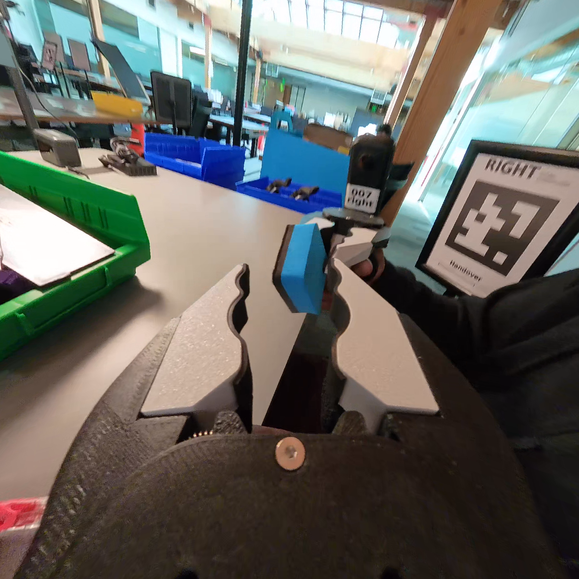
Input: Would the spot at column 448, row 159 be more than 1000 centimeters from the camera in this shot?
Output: No.
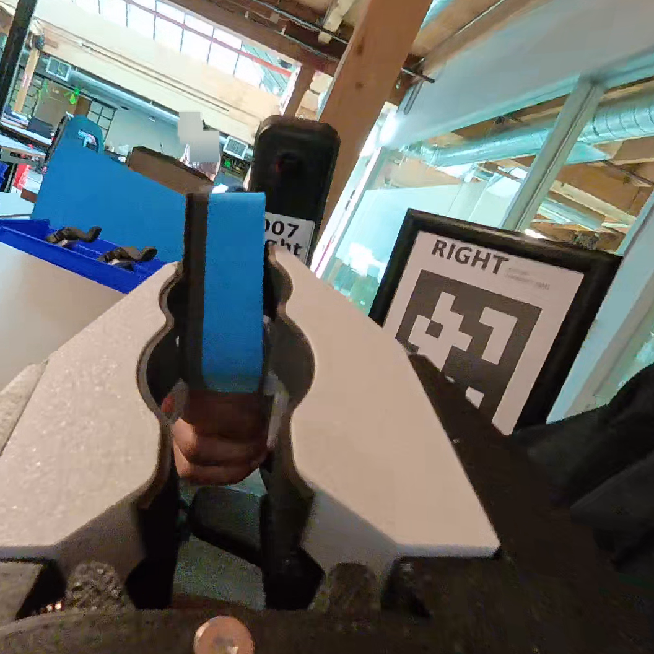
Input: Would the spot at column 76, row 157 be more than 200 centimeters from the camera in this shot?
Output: No.
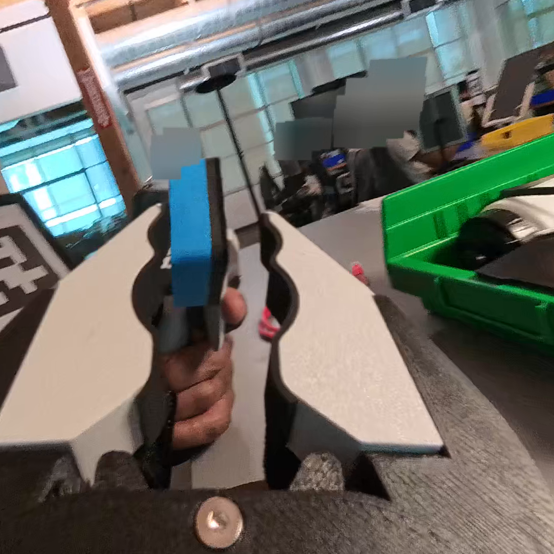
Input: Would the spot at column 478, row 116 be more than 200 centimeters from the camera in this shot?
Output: Yes.
